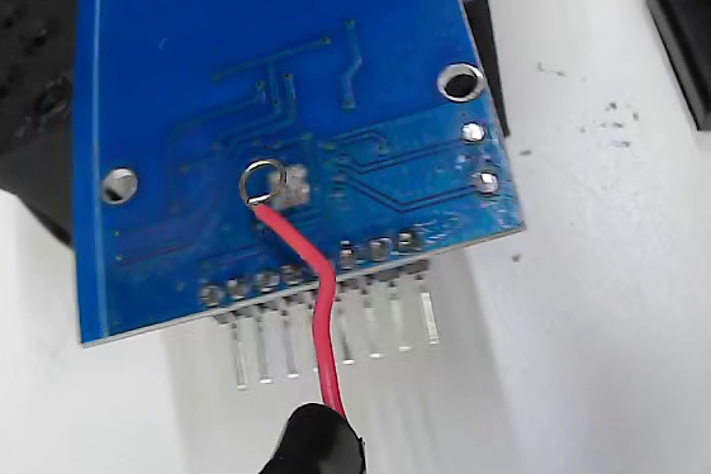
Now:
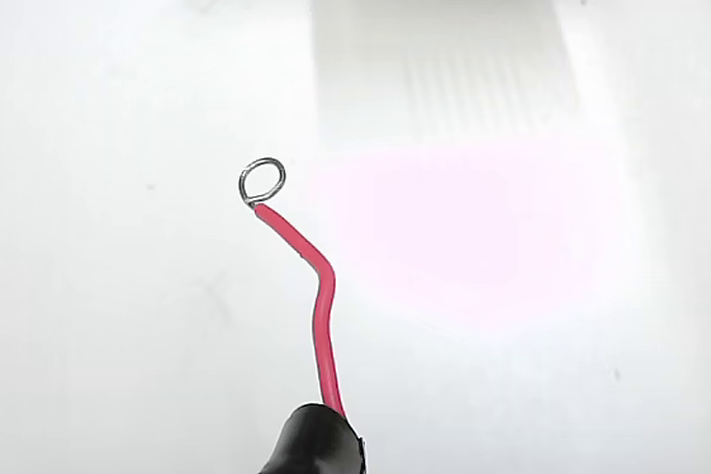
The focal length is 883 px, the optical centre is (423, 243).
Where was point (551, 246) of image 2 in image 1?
out of view
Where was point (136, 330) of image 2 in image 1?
out of view
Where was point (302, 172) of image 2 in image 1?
out of view
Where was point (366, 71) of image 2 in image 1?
[233, 419]
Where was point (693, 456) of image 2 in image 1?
out of view
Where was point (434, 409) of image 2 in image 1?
out of view
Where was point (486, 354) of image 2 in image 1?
out of view
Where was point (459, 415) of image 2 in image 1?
out of view
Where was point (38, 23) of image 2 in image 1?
out of view
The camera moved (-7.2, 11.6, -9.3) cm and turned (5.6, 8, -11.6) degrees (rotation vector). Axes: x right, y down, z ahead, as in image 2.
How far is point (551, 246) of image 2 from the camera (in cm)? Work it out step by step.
In image 1: out of view, so can't triangulate
Estimated depth ≈ 27.6 cm
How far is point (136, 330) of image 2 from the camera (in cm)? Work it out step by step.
In image 1: out of view, so can't triangulate
Estimated depth ≈ 25.6 cm
